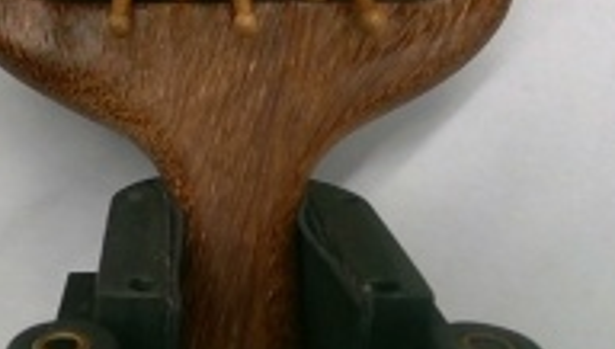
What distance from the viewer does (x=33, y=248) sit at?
10.8 cm

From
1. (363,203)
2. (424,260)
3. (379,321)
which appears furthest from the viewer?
(424,260)

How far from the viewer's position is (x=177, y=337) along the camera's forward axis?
0.072 metres

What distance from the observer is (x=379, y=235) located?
0.084m

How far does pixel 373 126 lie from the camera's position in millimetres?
122

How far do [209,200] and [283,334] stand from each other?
0.019 m

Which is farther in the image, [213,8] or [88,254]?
[88,254]

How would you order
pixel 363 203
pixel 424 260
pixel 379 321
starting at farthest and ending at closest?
pixel 424 260
pixel 363 203
pixel 379 321

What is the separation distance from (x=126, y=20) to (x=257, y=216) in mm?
29

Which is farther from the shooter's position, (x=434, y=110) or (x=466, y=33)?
(x=434, y=110)

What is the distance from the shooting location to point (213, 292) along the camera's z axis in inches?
3.26

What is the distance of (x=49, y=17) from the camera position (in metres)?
0.083

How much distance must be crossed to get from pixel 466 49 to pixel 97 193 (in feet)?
0.197

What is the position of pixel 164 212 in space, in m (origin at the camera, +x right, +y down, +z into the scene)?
(-0.018, 0.005, 0.085)

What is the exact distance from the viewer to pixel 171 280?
2.87 inches

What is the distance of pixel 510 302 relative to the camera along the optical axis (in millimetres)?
118

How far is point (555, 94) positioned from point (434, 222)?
31 mm

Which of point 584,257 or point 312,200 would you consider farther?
point 584,257

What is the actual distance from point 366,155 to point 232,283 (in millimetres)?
44

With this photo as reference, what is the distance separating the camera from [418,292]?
0.073 metres

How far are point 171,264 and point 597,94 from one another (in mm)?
85

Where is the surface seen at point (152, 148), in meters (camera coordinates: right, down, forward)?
(-0.019, -0.003, 0.084)

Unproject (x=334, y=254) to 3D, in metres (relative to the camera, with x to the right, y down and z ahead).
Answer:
(0.003, 0.009, 0.080)
